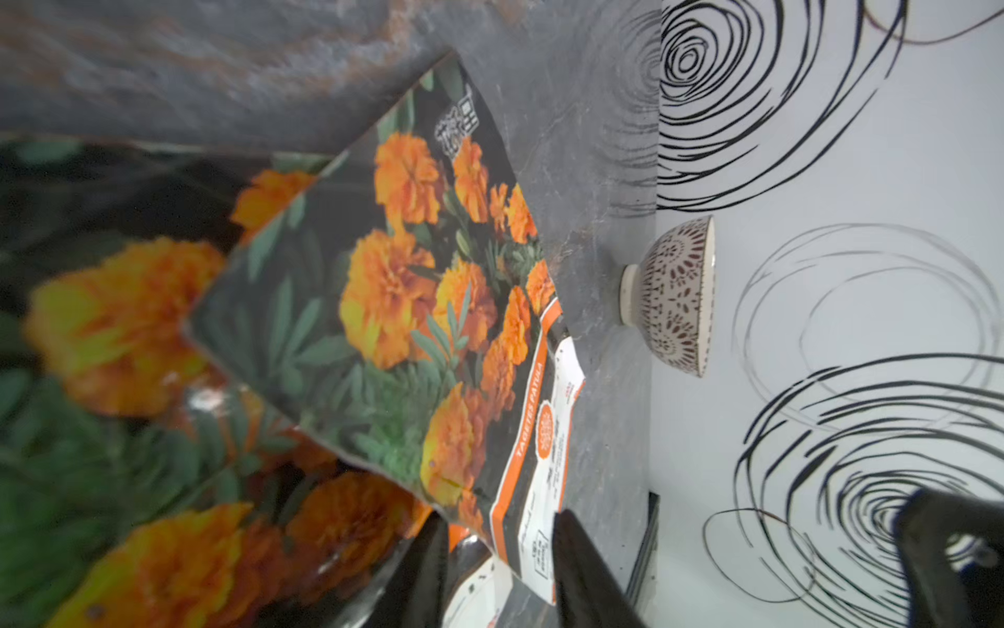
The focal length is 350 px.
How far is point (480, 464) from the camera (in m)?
0.13
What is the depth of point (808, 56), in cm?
33.3
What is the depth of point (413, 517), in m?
0.10
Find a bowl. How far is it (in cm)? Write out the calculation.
Pixel: (676, 295)
Opposite edges: (665, 363), (668, 231)
Span in pixels = sqrt((668 - 665)**2 + (363 - 231)**2) = 132 px
Physical span ~ 9.1 cm
Depth = focal length * physical span / span in pixels = 350 * 9.1 / 132 = 24.1 cm
